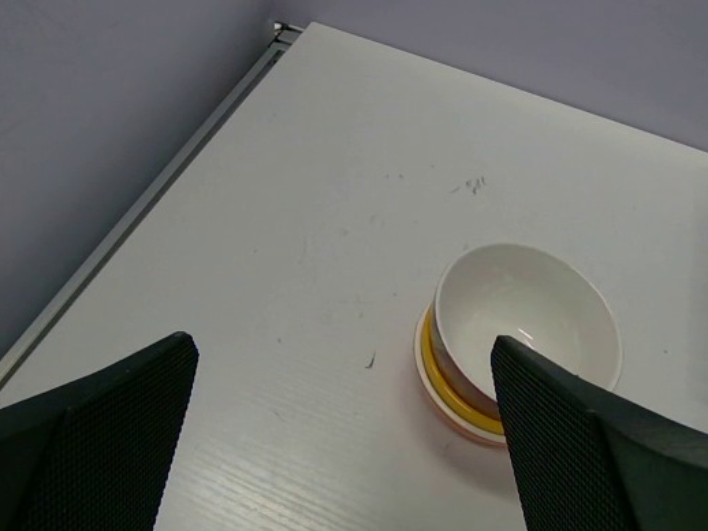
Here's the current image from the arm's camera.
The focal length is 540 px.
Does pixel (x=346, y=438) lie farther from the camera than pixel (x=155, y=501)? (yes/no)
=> Yes.
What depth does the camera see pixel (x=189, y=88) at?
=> 539 millimetres.
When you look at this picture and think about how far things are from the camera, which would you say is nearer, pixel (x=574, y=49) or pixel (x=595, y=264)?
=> Pixel (x=595, y=264).
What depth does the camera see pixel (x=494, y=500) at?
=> 343 millimetres.
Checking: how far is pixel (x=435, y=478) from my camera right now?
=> 348 millimetres.
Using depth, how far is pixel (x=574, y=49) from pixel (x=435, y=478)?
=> 454 millimetres.
